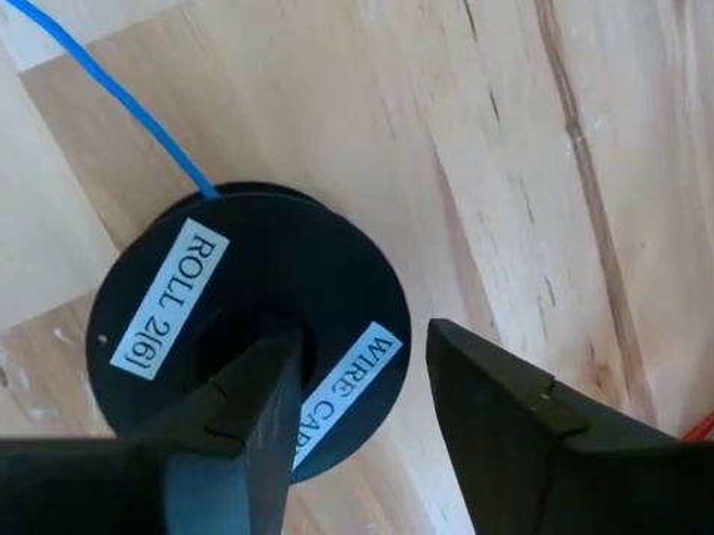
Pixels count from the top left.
Query: how far is the black spool at pixel [249, 327] off the gripper centerline, left or right?
Result: 2.6 centimetres left
